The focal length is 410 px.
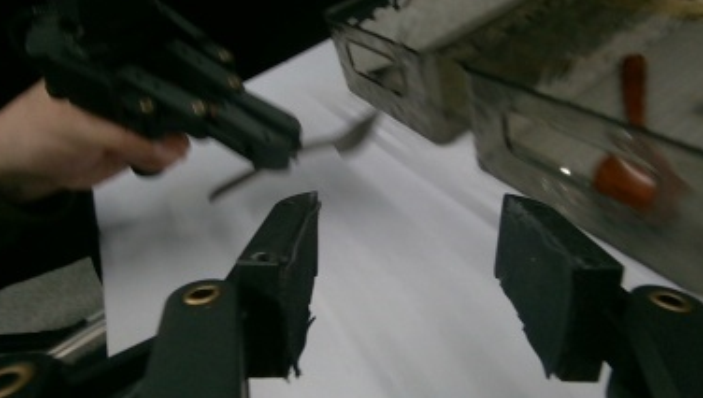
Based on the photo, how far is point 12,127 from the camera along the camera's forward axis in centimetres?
23.6

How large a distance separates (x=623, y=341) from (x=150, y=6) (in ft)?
0.836

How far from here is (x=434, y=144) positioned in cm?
30.4

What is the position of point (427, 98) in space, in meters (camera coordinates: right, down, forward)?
(0.052, -0.069, 0.276)

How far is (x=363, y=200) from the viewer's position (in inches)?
11.22

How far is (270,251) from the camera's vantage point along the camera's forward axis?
2.84 inches

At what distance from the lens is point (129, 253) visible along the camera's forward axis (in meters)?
0.326

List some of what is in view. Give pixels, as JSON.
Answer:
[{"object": "fork", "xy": [341, 137]}, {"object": "orange-red spoon", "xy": [629, 167]}]

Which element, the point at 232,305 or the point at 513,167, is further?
the point at 513,167

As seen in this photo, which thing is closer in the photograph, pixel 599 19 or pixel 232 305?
pixel 232 305

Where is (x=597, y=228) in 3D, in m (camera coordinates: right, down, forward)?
(0.128, 0.016, 0.205)

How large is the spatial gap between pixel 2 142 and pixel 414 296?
24.8cm

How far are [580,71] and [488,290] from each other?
189 mm

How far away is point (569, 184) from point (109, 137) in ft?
0.806

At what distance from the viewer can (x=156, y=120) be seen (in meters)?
0.200

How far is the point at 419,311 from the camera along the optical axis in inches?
8.31

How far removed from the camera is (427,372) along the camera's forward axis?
18.7 centimetres

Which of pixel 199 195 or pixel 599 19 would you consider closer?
pixel 599 19
